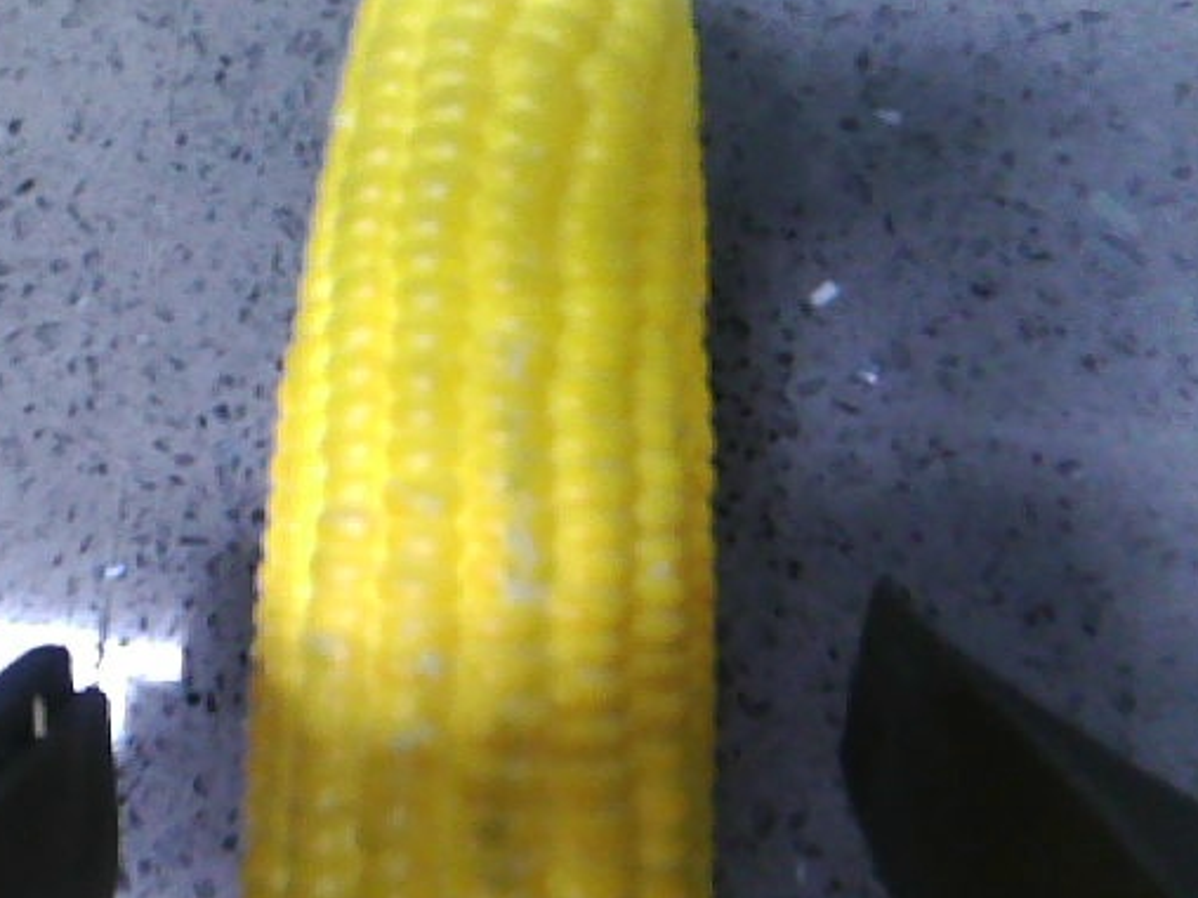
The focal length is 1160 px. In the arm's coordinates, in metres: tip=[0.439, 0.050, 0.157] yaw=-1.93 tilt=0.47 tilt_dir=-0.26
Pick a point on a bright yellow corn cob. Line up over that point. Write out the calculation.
Bright yellow corn cob: at (482, 745)
Going straight down, the gripper lands at: (479, 720)
Gap right in the image ≈ 0.001 m
Gap up in the image ≈ -0.001 m
Image right, in the arm's axes = (cos(yaw), sin(yaw)) = (cos(-1.93), sin(-1.93)) = (-0.352, -0.936)
Image up, in the arm's axes = (-sin(yaw), cos(yaw)) = (0.936, -0.352)
Move = gap right · image right + gap up · image up = 0.001 · (-0.352, -0.936) + (-0.001) · (0.936, -0.352) = (-0.001, -0.001) m
Goal = tip + move = (0.439, 0.050) + (-0.001, -0.001) = (0.438, 0.049) m
Distance to move = √((-0.001)² + (-0.001)²) = 0.001 m
Lined up before the move (within 0.02 m)? 0.001 < 0.02, so yes
